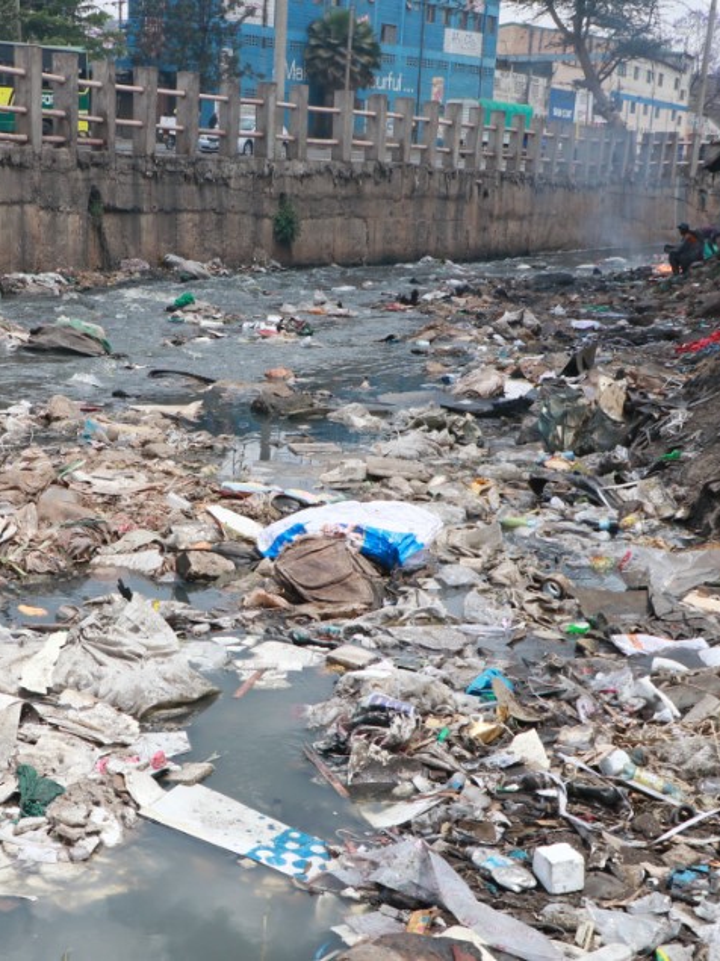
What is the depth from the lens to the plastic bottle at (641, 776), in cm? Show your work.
Edges: (600, 759), (684, 795)
Real size across the view ≈ 24.8 cm
Apparent size = √((684 − 600)² + (795 − 759)²) = 91 px
Focal length ≈ 1270 px
Depth = focal length × real size / apparent size = 1270 × 24.8 / 91 = 346.1 cm
